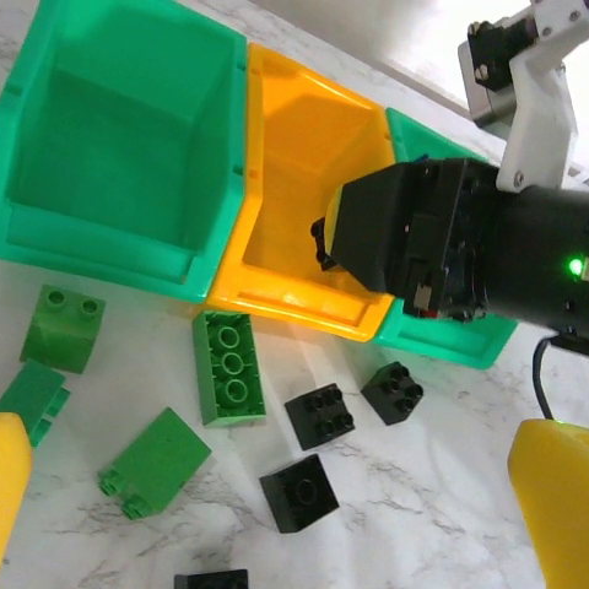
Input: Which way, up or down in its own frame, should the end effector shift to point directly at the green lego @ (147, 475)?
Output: It's down.
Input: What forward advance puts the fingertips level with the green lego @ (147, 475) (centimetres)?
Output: Close to 7.9 centimetres.
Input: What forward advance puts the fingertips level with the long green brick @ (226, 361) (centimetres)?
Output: Close to 15.8 centimetres.
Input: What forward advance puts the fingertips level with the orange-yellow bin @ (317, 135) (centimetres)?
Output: Close to 32.5 centimetres.
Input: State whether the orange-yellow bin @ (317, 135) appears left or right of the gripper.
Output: Going by the photo, right.
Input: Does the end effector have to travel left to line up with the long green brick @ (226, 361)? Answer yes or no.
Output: Yes
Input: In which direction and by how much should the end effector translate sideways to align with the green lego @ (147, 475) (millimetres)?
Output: Best guess: 55 millimetres left.
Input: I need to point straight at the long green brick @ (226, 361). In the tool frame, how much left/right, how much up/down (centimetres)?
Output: Move 2.6 centimetres left and 10.3 centimetres down.
